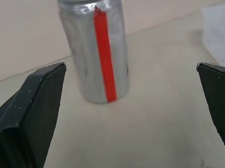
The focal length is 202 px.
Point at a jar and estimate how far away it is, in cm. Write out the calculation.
Location: (95, 57)
Edges: (68, 40), (124, 33)
Size in the image = sqrt((124 - 68)**2 + (40 - 33)**2) = 56 px
Physical size ~ 4.9 cm
Distance from the camera = focal length * physical size / size in the image = 202 * 4.9 / 56 = 17.7 cm
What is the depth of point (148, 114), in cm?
17.7
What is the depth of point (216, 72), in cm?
8.6
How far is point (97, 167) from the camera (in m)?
0.143
